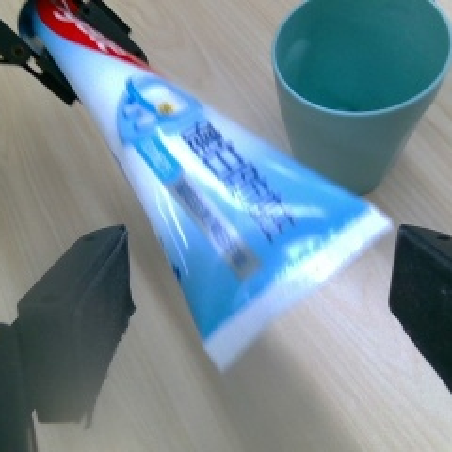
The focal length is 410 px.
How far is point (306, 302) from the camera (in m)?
0.257
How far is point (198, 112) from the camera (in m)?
0.129
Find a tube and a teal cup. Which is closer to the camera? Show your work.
Tube: at (260, 226), depth: about 10.6 cm
Teal cup: at (362, 51), depth: about 25.3 cm
Comparison: 10.6 < 25.3
Closer to the camera: tube
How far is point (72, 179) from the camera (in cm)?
33.0
